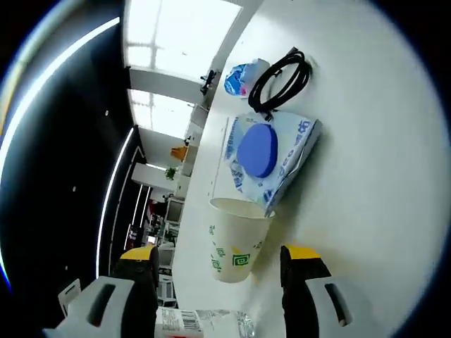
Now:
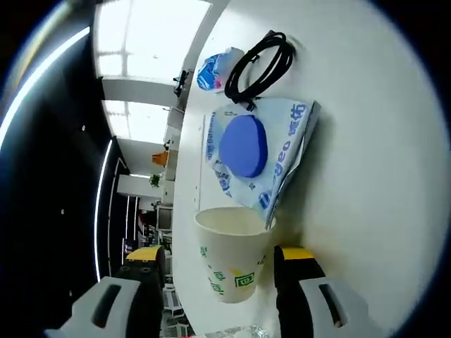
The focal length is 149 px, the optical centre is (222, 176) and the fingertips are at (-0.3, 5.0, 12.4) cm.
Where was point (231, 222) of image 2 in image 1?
[239, 209]
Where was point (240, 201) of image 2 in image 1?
[249, 197]
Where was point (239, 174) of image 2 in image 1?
[252, 174]
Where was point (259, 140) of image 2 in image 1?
[271, 146]
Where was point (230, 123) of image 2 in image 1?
[250, 129]
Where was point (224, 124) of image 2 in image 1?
[244, 129]
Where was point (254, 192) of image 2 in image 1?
[260, 189]
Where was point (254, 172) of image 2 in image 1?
[263, 172]
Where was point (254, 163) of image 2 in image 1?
[264, 165]
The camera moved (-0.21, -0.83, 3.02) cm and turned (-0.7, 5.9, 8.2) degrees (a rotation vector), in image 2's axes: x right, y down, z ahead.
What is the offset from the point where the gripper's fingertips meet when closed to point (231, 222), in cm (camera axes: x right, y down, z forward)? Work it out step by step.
Same point in image 1: (239, 209)
Lens distortion: too large to triangulate
Depth by eye ~ 13.2 cm
Right of the camera = (x - centre x) * depth / focal length = (231 - 222) * 13.2 / 149 = 0.8 cm
Down from the camera = (y - centre y) * depth / focal length = (222 - 176) * 13.2 / 149 = 4.1 cm
Offset = (right, down, depth) - fingertips = (0.8, 4.1, 13.2) - (-0.3, 5.0, 12.4) = (1.1, -0.9, 0.8) cm
Between the fingers? maybe
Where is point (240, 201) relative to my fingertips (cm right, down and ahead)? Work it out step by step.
Same point in image 1: (249, 197)
Lens distortion: small
Without the rotation = (249, 197) rotated by (0.7, -5.9, -8.2) degrees = (236, 192)
Shift in y = 192 - 201 = -9 px, too small to triangulate
Depth by eye ~ 16.2 cm
Right of the camera = (x - centre x) * depth / focal length = (240 - 222) * 16.2 / 149 = 2.0 cm
Down from the camera = (y - centre y) * depth / focal length = (201 - 176) * 16.2 / 149 = 2.7 cm
Offset = (right, down, depth) - fingertips = (2.0, 2.7, 16.2) - (-0.3, 5.0, 12.4) = (2.3, -2.3, 3.8) cm
Between the fingers? no
